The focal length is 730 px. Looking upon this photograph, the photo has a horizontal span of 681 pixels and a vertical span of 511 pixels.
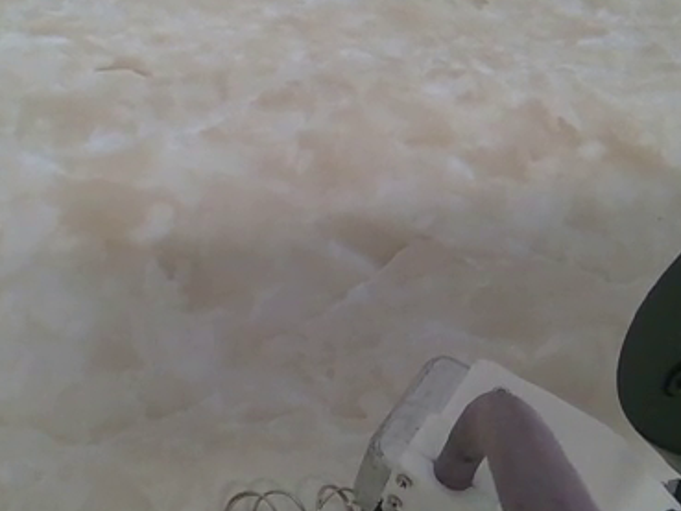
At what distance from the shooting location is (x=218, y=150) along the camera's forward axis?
0.361 metres

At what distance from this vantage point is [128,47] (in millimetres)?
391

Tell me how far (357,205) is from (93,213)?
4.90 inches

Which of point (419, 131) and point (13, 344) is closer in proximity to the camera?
point (13, 344)

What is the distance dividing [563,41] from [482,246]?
178mm

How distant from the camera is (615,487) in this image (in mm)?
154

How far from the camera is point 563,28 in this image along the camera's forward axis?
466 millimetres

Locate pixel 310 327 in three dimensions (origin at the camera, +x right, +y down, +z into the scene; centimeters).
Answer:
(-1.3, 3.1, 31.3)

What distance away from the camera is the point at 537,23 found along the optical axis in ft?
1.524

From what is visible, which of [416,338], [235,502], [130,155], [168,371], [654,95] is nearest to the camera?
[235,502]

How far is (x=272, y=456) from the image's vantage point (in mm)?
277

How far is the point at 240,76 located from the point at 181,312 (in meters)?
0.150

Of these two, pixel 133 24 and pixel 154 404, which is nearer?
pixel 154 404

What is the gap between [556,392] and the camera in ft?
1.035

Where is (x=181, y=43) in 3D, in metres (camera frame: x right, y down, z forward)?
(-0.088, -0.117, 0.399)

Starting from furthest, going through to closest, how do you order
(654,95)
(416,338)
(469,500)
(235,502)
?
(654,95) → (416,338) → (235,502) → (469,500)

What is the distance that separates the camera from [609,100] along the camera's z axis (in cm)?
43.3

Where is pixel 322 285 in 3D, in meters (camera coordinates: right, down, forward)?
(-0.009, 0.013, 0.326)

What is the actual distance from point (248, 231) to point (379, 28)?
171 millimetres

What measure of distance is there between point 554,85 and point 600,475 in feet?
1.053

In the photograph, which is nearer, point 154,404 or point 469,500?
point 469,500

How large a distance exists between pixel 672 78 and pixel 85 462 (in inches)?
15.70

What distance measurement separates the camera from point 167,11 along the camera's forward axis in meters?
0.413
